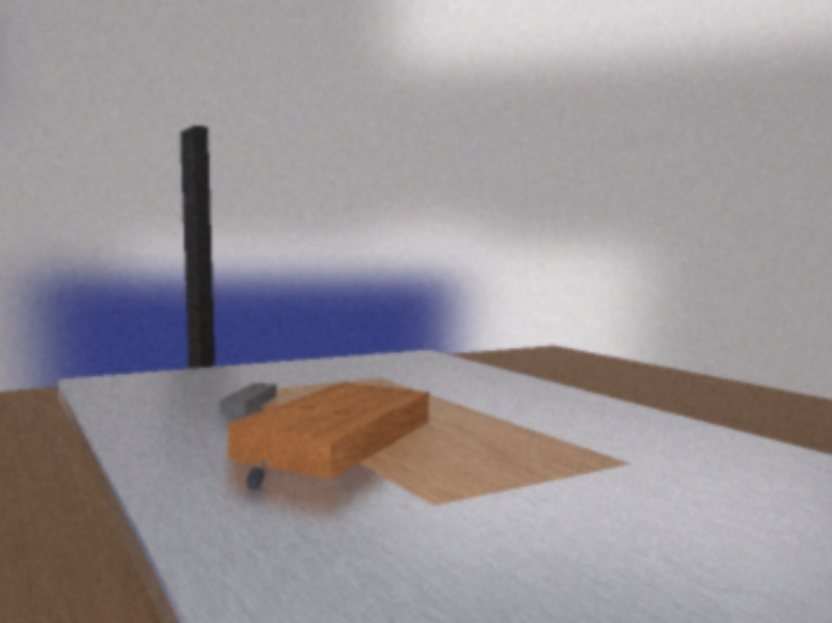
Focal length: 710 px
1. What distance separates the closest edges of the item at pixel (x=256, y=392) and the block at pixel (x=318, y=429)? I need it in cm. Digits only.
8
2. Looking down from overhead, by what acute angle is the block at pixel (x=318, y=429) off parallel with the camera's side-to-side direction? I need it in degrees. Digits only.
67
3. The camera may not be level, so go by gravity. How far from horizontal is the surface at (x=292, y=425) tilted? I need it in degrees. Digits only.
2
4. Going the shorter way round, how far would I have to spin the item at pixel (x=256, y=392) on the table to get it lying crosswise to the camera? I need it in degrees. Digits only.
81
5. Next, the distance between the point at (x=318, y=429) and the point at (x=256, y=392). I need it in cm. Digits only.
24
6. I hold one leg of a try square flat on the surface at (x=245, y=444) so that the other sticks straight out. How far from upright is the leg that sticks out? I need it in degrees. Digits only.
90
